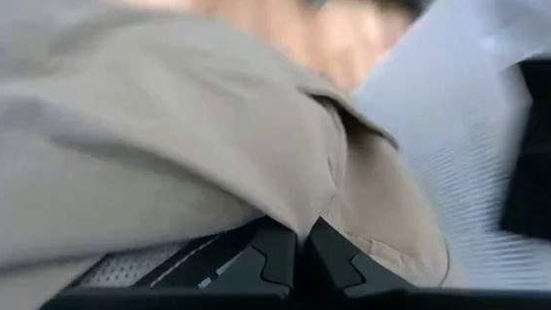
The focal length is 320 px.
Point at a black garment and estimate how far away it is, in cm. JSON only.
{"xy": [541, 209], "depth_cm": 19.2}
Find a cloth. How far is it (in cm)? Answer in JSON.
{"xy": [99, 139], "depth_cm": 12.5}
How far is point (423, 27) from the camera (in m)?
0.280
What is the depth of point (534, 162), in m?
0.195
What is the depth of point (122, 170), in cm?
12.5
